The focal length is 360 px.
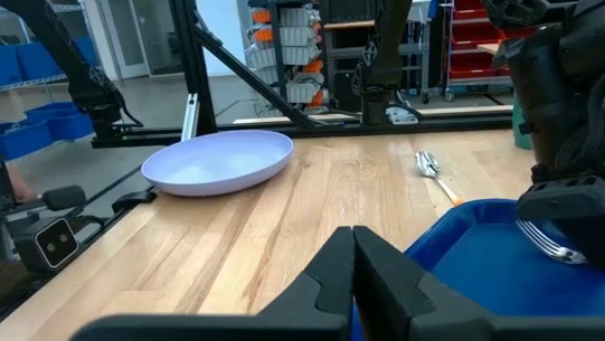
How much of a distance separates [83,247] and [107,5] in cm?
506.9

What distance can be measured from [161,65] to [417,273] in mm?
5300

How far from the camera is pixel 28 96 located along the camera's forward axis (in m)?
3.10

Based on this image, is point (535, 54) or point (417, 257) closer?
point (535, 54)

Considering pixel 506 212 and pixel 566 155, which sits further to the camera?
pixel 506 212

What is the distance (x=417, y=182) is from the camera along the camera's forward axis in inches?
18.97

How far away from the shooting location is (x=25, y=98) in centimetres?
306.8

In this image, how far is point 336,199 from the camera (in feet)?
1.51

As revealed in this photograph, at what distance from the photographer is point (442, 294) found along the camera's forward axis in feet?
0.21

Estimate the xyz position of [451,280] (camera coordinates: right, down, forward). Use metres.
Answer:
(0.130, 0.096, 0.306)

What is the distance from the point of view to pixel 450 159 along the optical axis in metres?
0.55

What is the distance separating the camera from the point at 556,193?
0.829 feet

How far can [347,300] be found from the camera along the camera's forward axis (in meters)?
0.06

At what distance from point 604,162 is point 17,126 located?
3312mm

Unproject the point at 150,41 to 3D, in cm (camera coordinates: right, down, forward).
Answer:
(-194.7, -164.9, 470.6)

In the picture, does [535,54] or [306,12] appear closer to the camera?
[535,54]

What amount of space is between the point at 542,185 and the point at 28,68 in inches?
128.04

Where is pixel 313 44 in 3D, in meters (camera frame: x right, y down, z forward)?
(0.079, -0.859, 2.468)

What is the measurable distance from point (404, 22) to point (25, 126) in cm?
297.9

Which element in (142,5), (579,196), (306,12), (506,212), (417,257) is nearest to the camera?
(579,196)

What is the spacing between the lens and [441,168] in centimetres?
51.9

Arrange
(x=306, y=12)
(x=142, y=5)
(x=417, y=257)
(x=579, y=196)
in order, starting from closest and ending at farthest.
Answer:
1. (x=579, y=196)
2. (x=417, y=257)
3. (x=306, y=12)
4. (x=142, y=5)

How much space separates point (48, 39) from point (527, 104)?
0.72m
